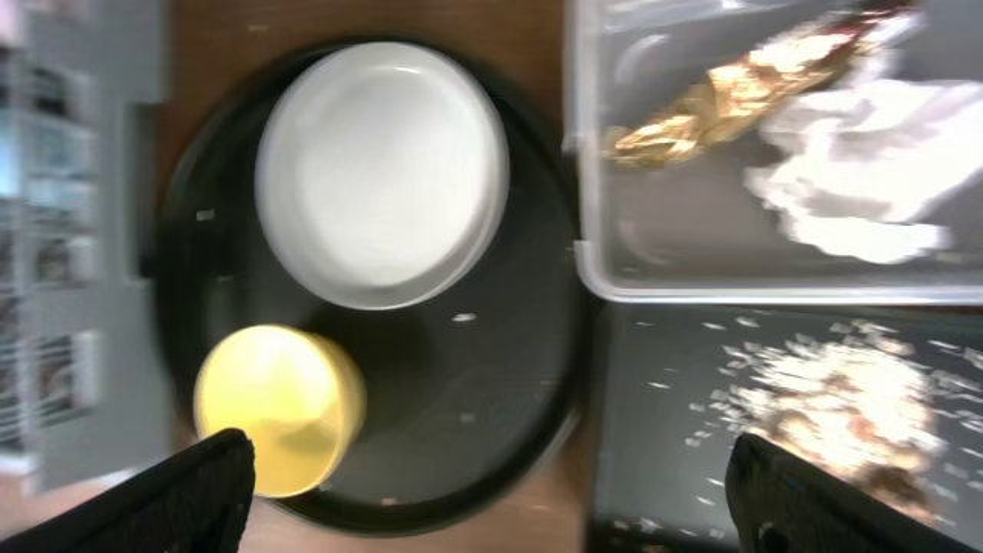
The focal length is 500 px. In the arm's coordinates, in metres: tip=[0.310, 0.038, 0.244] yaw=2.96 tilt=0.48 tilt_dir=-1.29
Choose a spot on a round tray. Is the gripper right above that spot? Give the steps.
Round tray: pixel (469, 358)
Spot straight below the gripper: (574, 328)
Gap right in the image ≈ -0.074 m
Gap up in the image ≈ -0.024 m
Image right, in the arm's axes = (cos(yaw), sin(yaw)) = (cos(2.96), sin(2.96)) = (-0.984, 0.181)
Image up, in the arm's axes = (-sin(yaw), cos(yaw)) = (-0.181, -0.984)
Move = gap right × image right + gap up × image up = -0.074 × (-0.984, 0.181) + (-0.024) × (-0.181, -0.984) = (0.077, 0.010) m
Target = tip + move = (0.310, 0.038) + (0.077, 0.010) = (0.387, 0.048) m
Distance to move = √(0.077² + 0.010²) = 0.078 m
Lined up (within 0.02 m)? 0.078 ≥ 0.02, so no
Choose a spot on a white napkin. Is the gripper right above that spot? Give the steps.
White napkin: pixel (879, 135)
Spot straight below the gripper: (574, 328)
Gap right in the image ≈ 0.156 m
Gap up in the image ≈ 0.107 m
Image right, in the arm's axes = (cos(yaw), sin(yaw)) = (cos(2.96), sin(2.96)) = (-0.984, 0.181)
Image up, in the arm's axes = (-sin(yaw), cos(yaw)) = (-0.181, -0.984)
Move = gap right × image right + gap up × image up = 0.156 × (-0.984, 0.181) + 0.107 × (-0.181, -0.984) = (-0.173, -0.077) m
Target = tip + move = (0.310, 0.038) + (-0.173, -0.077) = (0.137, -0.039) m
Distance to move = √((-0.173)² + (-0.077)²) = 0.189 m
Lined up (within 0.02 m)? 0.189 ≥ 0.02, so no
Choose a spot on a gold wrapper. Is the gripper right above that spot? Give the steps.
Gold wrapper: pixel (804, 59)
Spot straight below the gripper: (574, 328)
Gap right in the image ≈ 0.129 m
Gap up in the image ≈ 0.157 m
Image right, in the arm's axes = (cos(yaw), sin(yaw)) = (cos(2.96), sin(2.96)) = (-0.984, 0.181)
Image up, in the arm's axes = (-sin(yaw), cos(yaw)) = (-0.181, -0.984)
Move = gap right × image right + gap up × image up = 0.129 × (-0.984, 0.181) + 0.157 × (-0.181, -0.984) = (-0.155, -0.131) m
Target = tip + move = (0.310, 0.038) + (-0.155, -0.131) = (0.155, -0.093) m
Distance to move = √((-0.155)² + (-0.131)²) = 0.203 m
Lined up (within 0.02 m)? 0.203 ≥ 0.02, so no
